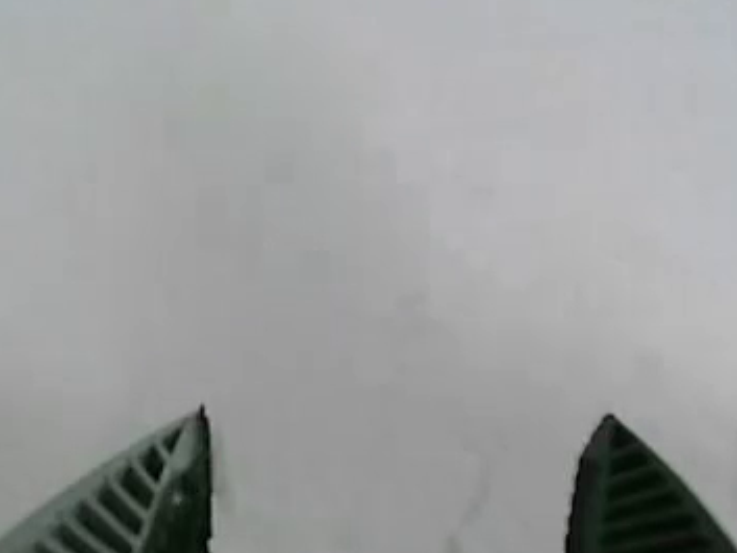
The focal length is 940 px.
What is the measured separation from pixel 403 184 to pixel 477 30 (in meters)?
0.06

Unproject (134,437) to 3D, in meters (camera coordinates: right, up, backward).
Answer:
(-0.048, -0.033, -0.191)

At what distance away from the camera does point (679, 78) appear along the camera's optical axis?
260 millimetres

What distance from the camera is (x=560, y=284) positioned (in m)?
0.23

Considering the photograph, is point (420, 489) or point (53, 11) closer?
point (420, 489)

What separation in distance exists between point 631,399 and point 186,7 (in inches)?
5.81

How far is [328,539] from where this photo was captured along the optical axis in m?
0.19

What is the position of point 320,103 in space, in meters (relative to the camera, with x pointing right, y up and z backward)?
(-0.012, 0.044, -0.239)

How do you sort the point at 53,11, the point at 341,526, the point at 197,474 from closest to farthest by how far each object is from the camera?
the point at 197,474
the point at 341,526
the point at 53,11

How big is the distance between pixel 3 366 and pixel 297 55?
0.11 m

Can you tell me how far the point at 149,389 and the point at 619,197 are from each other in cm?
12.3

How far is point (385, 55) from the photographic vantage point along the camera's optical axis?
0.25 m

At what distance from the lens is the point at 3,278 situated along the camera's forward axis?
0.664ft

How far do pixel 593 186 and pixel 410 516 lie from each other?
0.10 m

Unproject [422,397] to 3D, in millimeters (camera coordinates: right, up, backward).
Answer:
(12, -26, -206)

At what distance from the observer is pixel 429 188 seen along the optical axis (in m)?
0.23

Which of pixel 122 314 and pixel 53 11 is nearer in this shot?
pixel 122 314

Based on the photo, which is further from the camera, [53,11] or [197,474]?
[53,11]

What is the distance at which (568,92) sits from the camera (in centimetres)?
25.2

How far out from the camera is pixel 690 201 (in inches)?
9.52

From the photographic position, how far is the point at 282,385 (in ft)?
0.66

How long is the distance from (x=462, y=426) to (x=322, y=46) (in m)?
0.11

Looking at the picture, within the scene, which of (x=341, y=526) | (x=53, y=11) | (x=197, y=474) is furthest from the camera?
(x=53, y=11)
